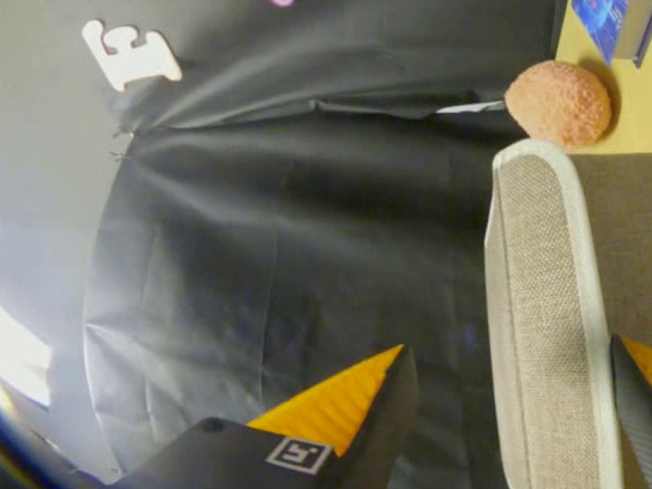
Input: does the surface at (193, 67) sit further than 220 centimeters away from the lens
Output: no
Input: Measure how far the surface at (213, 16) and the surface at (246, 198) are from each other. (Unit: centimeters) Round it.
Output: Straight-line distance, the surface at (213, 16) to the surface at (246, 198): 49 centimeters.
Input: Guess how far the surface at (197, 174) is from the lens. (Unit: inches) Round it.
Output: The camera is separated from the surface at (197, 174) by 41 inches.
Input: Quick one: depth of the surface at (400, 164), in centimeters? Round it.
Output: Seen from the camera, the surface at (400, 164) lies at a depth of 81 centimeters.
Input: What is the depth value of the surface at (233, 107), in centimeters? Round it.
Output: Seen from the camera, the surface at (233, 107) lies at a depth of 102 centimeters.
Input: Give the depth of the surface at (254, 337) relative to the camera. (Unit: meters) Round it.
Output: The surface at (254, 337) sits 0.80 meters from the camera.
